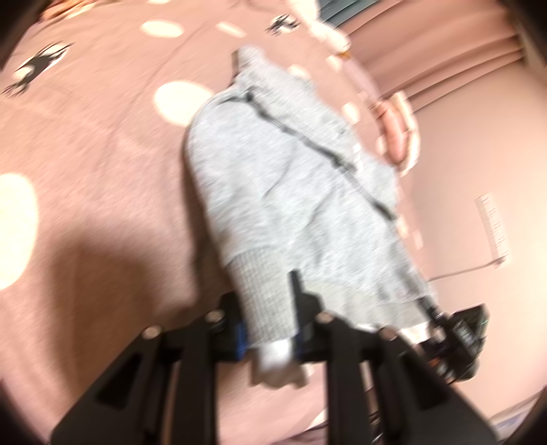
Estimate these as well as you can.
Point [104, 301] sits 3 inches from the camera.
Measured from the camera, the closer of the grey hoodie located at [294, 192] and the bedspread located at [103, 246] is the bedspread.
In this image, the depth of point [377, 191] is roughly 15 inches.
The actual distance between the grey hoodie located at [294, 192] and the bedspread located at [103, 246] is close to 7 inches.
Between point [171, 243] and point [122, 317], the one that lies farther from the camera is point [171, 243].
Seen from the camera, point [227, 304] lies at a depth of 4 inches.
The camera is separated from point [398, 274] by 10 inches.
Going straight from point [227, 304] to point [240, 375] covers 3 inches.
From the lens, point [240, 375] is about 5 inches away.
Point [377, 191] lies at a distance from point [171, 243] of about 15 inches.
